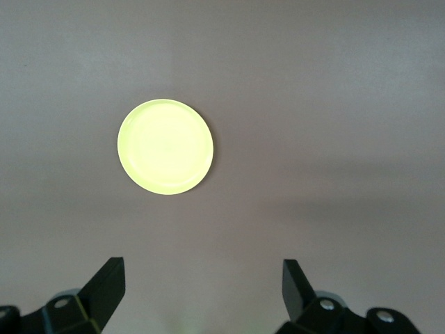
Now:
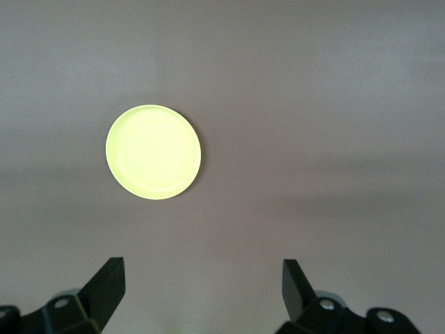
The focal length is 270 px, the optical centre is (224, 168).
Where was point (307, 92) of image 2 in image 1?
[323, 93]
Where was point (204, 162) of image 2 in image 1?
[215, 159]
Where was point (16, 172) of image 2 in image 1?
[25, 161]
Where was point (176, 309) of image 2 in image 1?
[179, 306]
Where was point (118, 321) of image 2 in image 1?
[120, 316]
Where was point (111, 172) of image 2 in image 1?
[122, 166]
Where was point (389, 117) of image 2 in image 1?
[403, 122]
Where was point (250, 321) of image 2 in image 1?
[253, 320]
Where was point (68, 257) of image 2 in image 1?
[73, 249]
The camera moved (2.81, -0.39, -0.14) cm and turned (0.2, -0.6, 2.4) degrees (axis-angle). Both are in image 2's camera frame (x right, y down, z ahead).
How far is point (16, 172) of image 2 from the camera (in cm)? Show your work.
Match in image 1: (25, 161)
Lens distortion: small
Corrected for the turn = (25, 161) rotated by (-0.2, 0.6, -2.4) degrees = (29, 170)
Parallax in x = 29 - 16 = 13 px
Pixels from centre = 29 - 224 = -195 px
Depth = (focal length · move right - pixels from centre · move ahead) / parallax = (270 · 2.81 - (-195) · (-0.14)) / 13 = (758.7 - 27.3) / 13 = 731.4 / 13 = 56.3 cm
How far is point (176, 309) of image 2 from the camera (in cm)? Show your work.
Match in image 1: (179, 306)
Lens distortion: small
Corrected for the turn = (179, 306) rotated by (-0.2, 0.6, -2.4) degrees = (188, 309)
Parallax in x = 188 - 176 = 12 px
Pixels from centre = 188 - 224 = -36 px
Depth = (focal length · move right - pixels from centre · move ahead) / parallax = (270 · 2.81 - (-36) · (-0.14)) / 12 = (758.7 - 5.04) / 12 = 753.66 / 12 = 62.8 cm
